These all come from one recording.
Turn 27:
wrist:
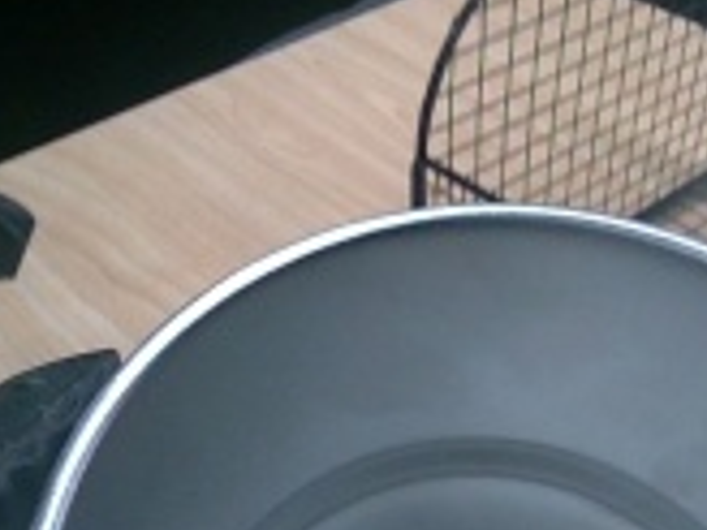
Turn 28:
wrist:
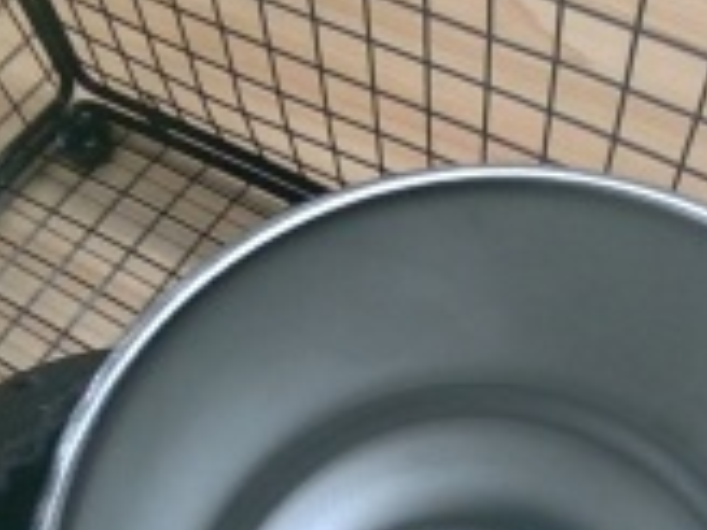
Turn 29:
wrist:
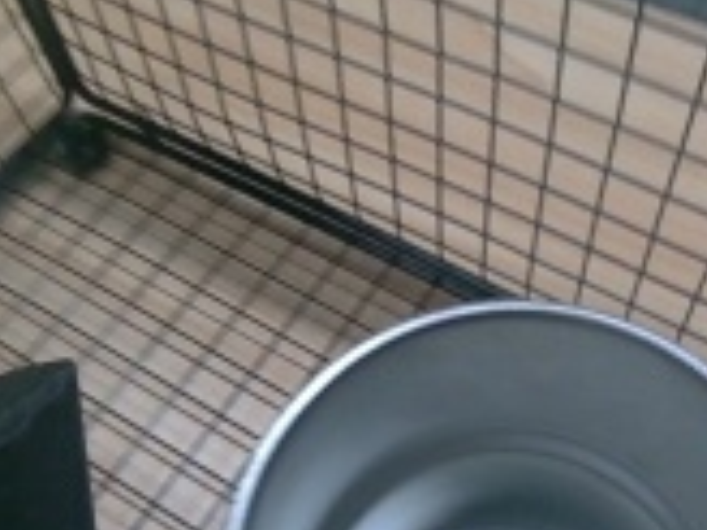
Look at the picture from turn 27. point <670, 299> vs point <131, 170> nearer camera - Point <670, 299>
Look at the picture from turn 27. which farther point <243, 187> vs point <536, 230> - Point <243, 187>
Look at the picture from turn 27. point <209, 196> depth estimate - 47.6 cm
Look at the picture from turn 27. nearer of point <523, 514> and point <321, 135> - Point <523, 514>
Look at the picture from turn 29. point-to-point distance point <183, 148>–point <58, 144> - 3.9 cm
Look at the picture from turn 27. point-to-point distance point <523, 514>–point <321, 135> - 42.9 cm
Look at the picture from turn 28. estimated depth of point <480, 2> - 27.2 cm
